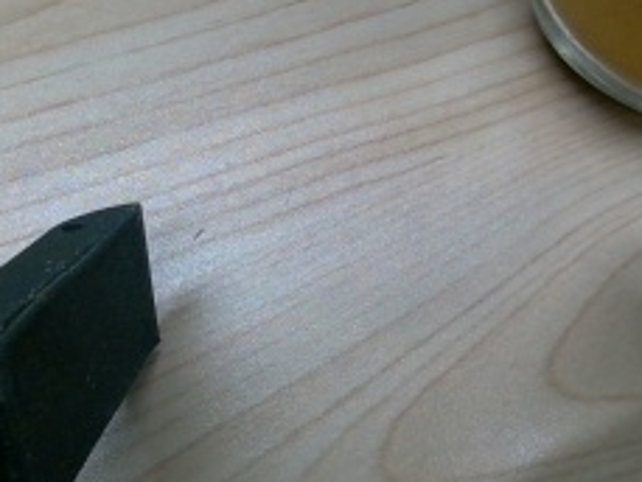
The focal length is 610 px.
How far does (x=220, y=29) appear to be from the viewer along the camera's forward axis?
0.13 meters

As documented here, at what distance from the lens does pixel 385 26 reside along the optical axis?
0.411 feet

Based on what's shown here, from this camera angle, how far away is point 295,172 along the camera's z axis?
4.41 inches

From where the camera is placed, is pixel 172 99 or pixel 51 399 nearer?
pixel 51 399

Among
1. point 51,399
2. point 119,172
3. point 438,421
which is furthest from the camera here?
point 119,172

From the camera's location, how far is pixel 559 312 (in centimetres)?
9.8

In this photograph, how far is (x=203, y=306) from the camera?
10.2 centimetres

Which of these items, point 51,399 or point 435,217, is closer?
point 51,399

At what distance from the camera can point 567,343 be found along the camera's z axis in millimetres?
96

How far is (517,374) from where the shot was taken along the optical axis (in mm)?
94

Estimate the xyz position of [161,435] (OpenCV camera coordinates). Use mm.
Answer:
(-24, 29, 94)

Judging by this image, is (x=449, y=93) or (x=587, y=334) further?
(x=449, y=93)

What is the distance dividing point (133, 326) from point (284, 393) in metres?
0.03

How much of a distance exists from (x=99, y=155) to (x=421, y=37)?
0.222ft

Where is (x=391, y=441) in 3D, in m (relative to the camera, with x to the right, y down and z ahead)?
(0.011, 0.030, 0.091)

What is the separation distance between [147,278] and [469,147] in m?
0.06

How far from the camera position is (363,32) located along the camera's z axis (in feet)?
0.41

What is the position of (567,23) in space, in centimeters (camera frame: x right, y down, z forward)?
(4.5, -4.0, 10.7)

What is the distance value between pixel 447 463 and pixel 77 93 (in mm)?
97

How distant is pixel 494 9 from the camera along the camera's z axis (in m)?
0.13

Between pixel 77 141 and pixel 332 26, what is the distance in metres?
0.06

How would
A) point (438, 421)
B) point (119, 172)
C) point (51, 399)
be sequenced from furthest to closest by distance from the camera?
1. point (119, 172)
2. point (438, 421)
3. point (51, 399)

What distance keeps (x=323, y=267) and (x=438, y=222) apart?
2.2 centimetres
